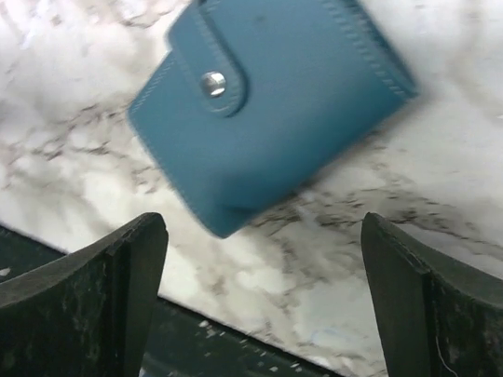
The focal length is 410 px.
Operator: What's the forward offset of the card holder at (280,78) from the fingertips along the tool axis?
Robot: 1.2 in
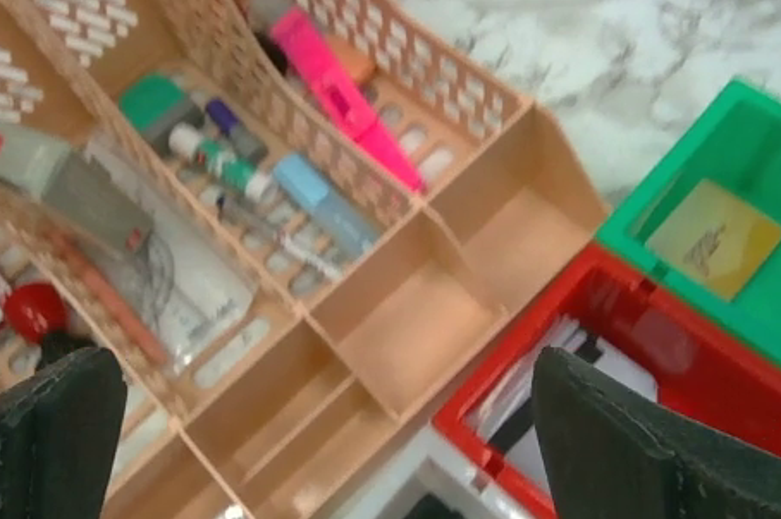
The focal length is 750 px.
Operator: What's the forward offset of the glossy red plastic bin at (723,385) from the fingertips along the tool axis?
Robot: 4.3 in
